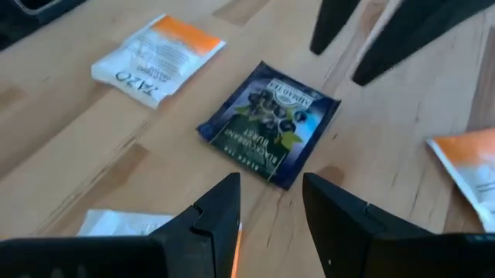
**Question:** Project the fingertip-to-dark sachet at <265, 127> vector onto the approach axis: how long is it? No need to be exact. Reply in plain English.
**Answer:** Depth-wise, along the approach, the dark sachet at <265, 127> lies in front of the fingers by 2 in.

